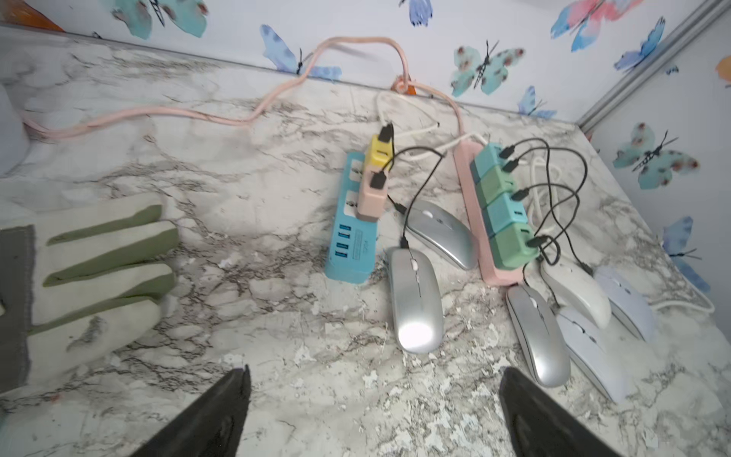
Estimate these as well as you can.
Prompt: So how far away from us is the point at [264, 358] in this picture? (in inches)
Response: 9.2

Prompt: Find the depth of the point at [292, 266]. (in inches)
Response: 11.0

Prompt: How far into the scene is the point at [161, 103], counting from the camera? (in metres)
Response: 0.329

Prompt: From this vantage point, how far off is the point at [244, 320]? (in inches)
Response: 9.6

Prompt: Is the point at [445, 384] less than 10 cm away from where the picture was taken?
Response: nope

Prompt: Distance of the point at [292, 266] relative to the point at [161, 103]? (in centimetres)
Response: 27.0

